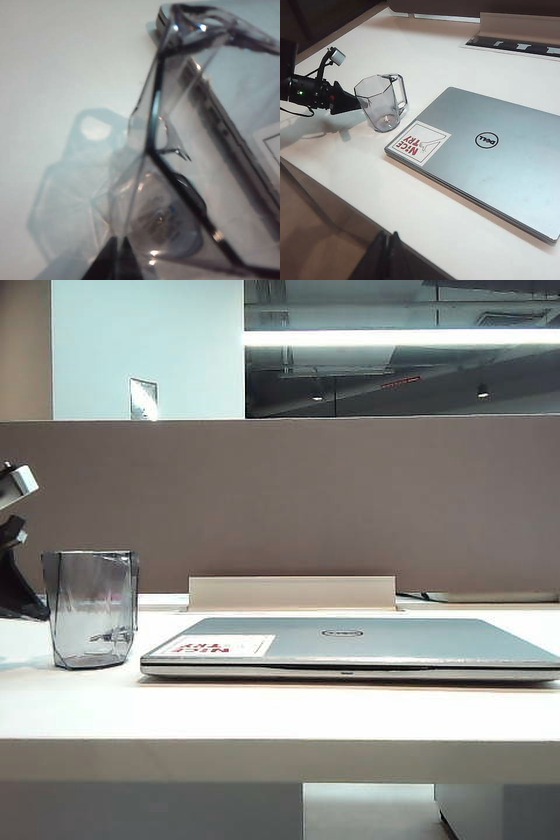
farther target (the laptop at (504, 164), the cup at (380, 105)): the cup
range delta the spot at (323, 134) minus the spot at (467, 156): 16 centimetres
the spot at (516, 24) depth estimate: 75 centimetres
the spot at (459, 159) camera depth: 46 centimetres
greater camera distance (the spot at (539, 80), the spot at (429, 45)): the spot at (429, 45)
estimated depth of the spot at (438, 168): 46 centimetres
